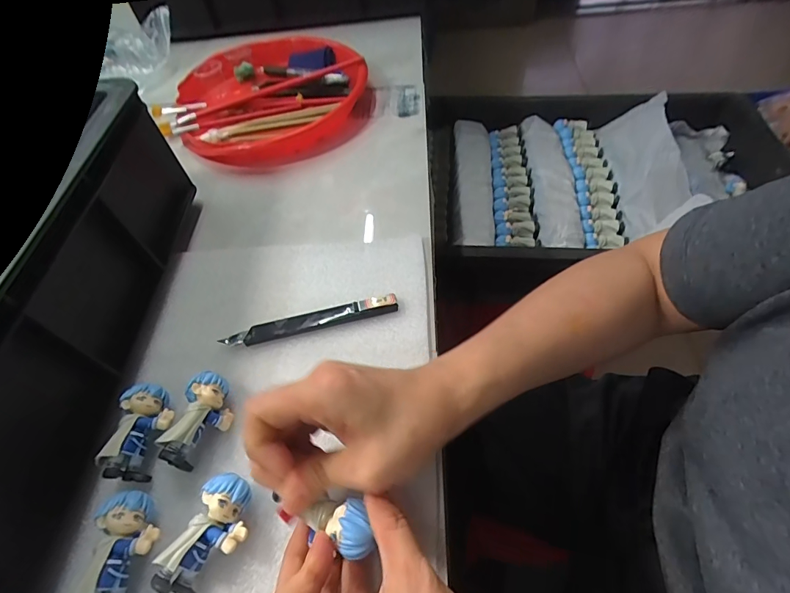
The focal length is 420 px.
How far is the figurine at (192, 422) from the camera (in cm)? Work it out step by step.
Edges: (224, 378), (174, 467)
Physical size: about 6.8 cm
Size in pixels = sqrt((224 - 174)^2 + (467 - 378)^2) = 102 px
Distance = focal length * physical size / size in pixels = 420 * 6.8 / 102 = 28.0 cm
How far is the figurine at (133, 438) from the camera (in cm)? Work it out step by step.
Edges: (151, 383), (116, 478)
Physical size: about 6.8 cm
Size in pixels = sqrt((151 - 116)^2 + (478 - 383)^2) = 101 px
Distance = focal length * physical size / size in pixels = 420 * 6.8 / 101 = 28.3 cm
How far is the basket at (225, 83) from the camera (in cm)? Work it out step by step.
Edges: (176, 100), (368, 75)
Physical size: about 24.5 cm
Size in pixels = sqrt((368 - 176)^2 + (100 - 75)^2) = 194 px
Distance = focal length * physical size / size in pixels = 420 * 24.5 / 194 = 53.0 cm
